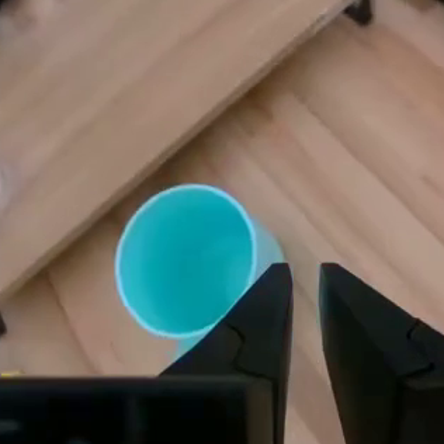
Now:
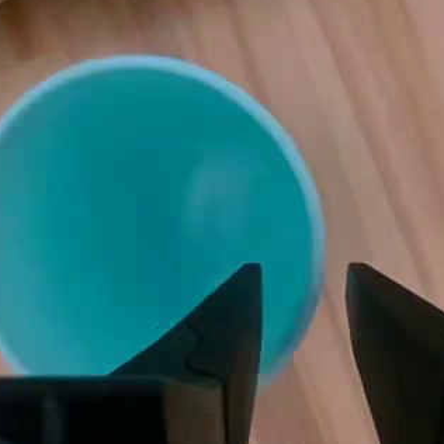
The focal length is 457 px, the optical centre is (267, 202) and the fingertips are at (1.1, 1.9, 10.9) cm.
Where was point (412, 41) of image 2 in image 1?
[315, 166]
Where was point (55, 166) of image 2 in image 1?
[153, 251]
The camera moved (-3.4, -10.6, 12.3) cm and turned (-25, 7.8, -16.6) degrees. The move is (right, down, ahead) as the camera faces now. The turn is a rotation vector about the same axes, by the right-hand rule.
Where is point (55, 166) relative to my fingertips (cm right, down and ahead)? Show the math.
In image 1: (153, 251)
Lens distortion: small
Corrected for the turn = (153, 251) rotated by (25, -7.8, 16.6) degrees = (94, -4)
Shift in y = -4 - 166 = -170 px
Pixels from centre = -4 - 202 = -206 px
Depth = (focal length * move down - pixels from centre * move ahead) / shift = (457 * (-10.6) - (-206) * 12.3) / (-170) = (-4844.2 - (-2533.8)) / (-170) = -2310.4 / (-170) = 13.6 cm
Right of the camera = (x - centre x) * depth / focal length = (55 - 267) * 13.6 / 457 = -6.3 cm
Down from the camera = (y - centre y) * depth / focal length = (166 - 202) * 13.6 / 457 = -1.1 cm
From the fingertips = (right, down, depth) - fingertips = (-6.3, -1.1, 13.6) - (1.1, 1.9, 10.9) = (-7.4, -3.0, 2.7) cm
Is that point where the fingertips would close? no
